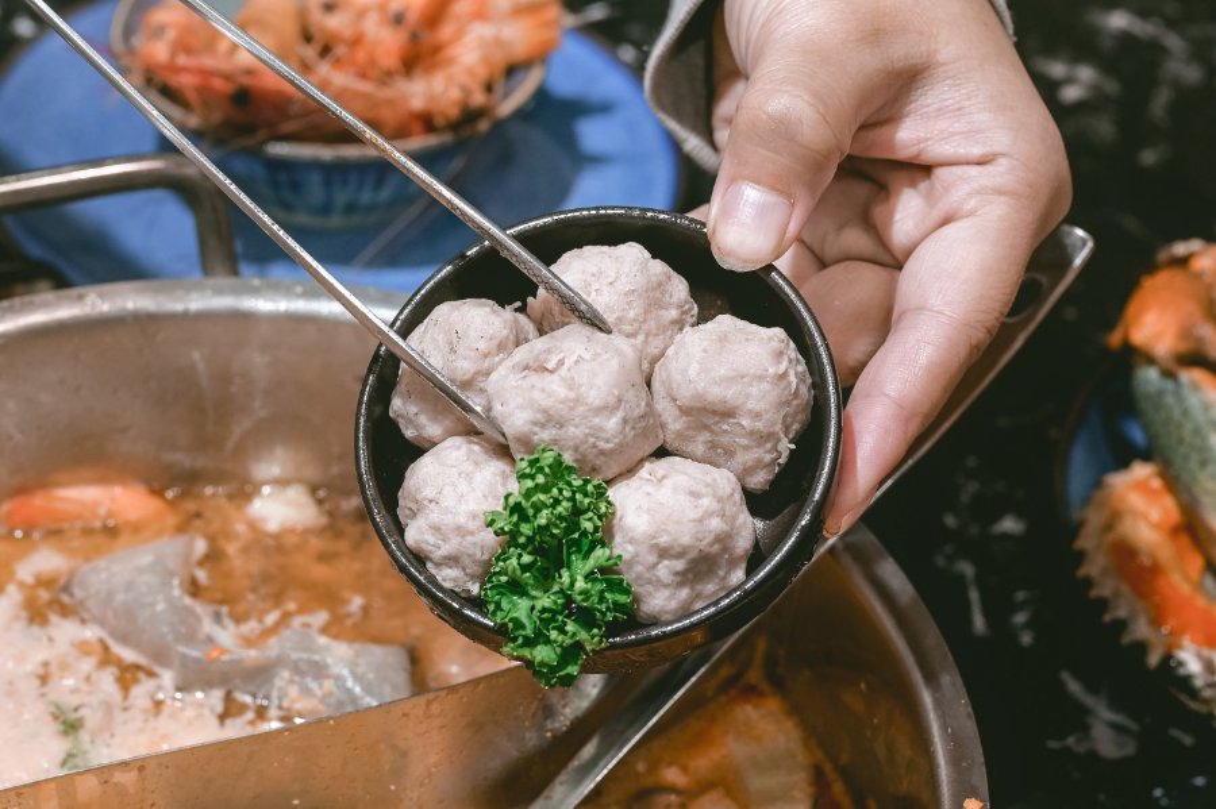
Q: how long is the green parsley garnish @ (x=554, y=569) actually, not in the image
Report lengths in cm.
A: Judging from the image, the green parsley garnish @ (x=554, y=569) is about 5.1 cm long.
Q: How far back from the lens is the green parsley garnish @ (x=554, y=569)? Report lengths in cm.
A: The z-distance from the camera to the green parsley garnish @ (x=554, y=569) is 36.9 cm.
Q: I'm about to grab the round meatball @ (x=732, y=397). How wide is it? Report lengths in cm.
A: The round meatball @ (x=732, y=397) has a width of 3.7 cm.
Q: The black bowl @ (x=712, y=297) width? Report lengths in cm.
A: Width-wise, the black bowl @ (x=712, y=297) comes in at 11.5 cm.
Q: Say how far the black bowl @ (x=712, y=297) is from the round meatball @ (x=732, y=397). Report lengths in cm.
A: The direct distance between the black bowl @ (x=712, y=297) and the round meatball @ (x=732, y=397) works out to 5.5 cm.
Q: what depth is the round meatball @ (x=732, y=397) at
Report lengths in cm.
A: In this image, the depth of the round meatball @ (x=732, y=397) is roughly 38.5 cm.
